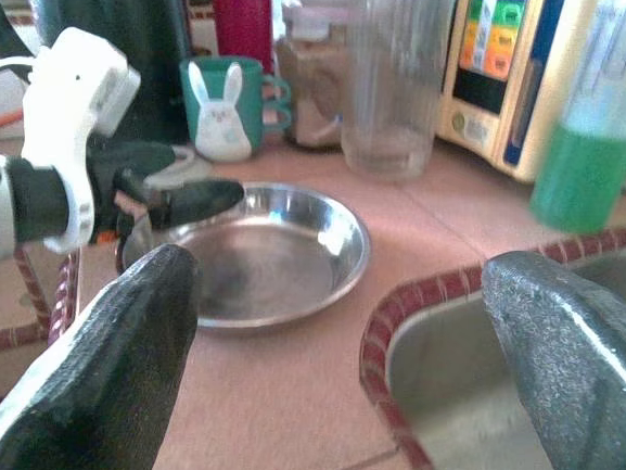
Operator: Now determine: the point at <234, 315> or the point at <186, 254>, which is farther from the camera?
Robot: point at <234, 315>
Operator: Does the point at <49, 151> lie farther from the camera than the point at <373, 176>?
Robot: no
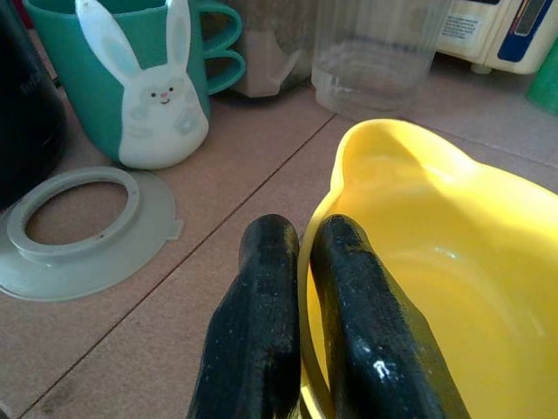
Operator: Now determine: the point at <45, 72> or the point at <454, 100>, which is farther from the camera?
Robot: point at <454, 100>
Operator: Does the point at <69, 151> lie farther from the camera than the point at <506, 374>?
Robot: yes
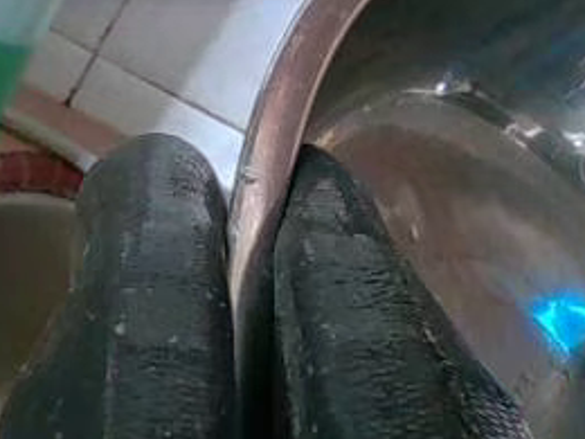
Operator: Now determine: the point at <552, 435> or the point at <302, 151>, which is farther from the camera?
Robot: point at <552, 435>
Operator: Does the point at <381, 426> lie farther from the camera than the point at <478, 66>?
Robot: no
